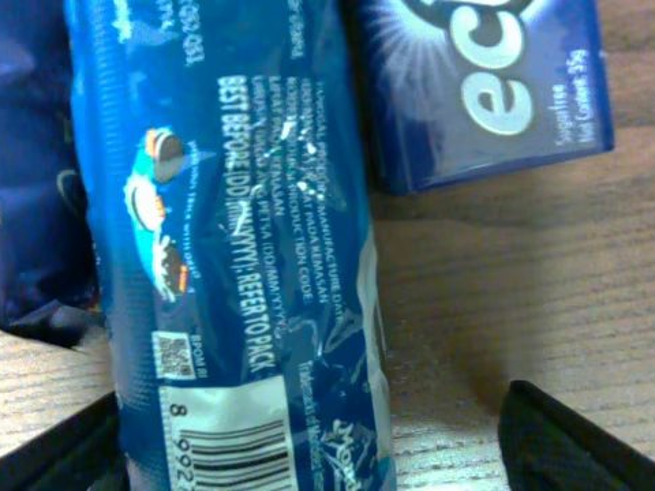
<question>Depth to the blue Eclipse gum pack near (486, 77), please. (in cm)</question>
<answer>roughly 7.0 centimetres</answer>
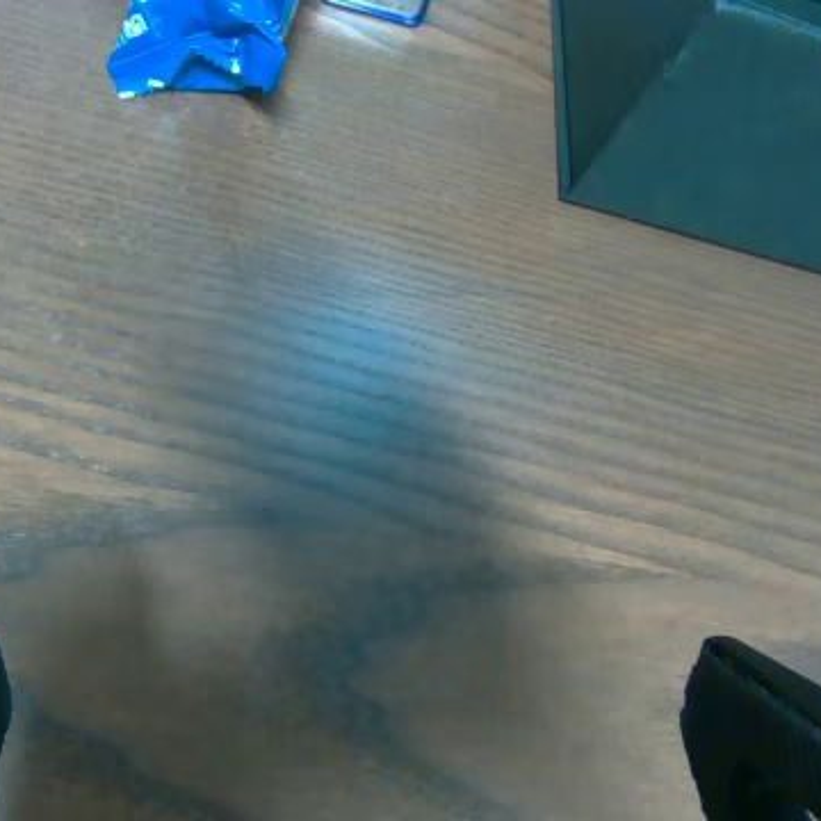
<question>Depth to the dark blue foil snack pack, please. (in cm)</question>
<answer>roughly 22.9 centimetres</answer>
